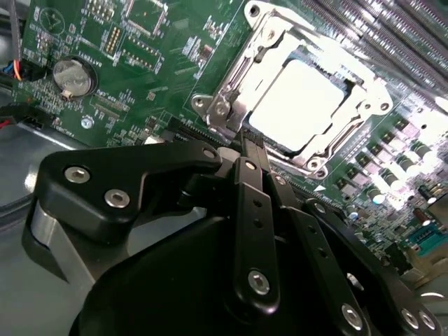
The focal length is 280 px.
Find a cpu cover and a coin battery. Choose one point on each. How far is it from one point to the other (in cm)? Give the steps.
Cpu cover: at (360, 111), depth ≈ 15.9 cm
Coin battery: at (71, 75), depth ≈ 14.9 cm
Gap in the image plane ≈ 16.2 cm
Depth gap = 15.9 - 14.9 = 1.0 cm
Distance = √(gap in the image plane² + depth gap²) = √(16.2² + 1.0²) = 16.2 cm
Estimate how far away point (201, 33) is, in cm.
14.3
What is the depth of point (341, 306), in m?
0.069
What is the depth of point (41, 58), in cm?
14.9
